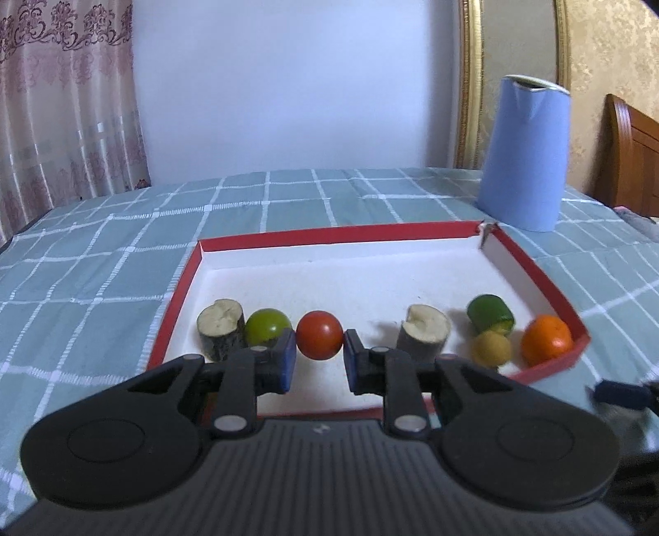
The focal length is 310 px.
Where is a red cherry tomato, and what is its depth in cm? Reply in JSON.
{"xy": [319, 334], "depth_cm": 14.2}
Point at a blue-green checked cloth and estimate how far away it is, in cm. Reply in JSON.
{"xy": [87, 281], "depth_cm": 28.5}
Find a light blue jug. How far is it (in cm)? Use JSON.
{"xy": [525, 170], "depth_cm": 36.0}
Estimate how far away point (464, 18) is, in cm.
62.6
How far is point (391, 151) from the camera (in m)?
1.00
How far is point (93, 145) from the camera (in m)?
0.88
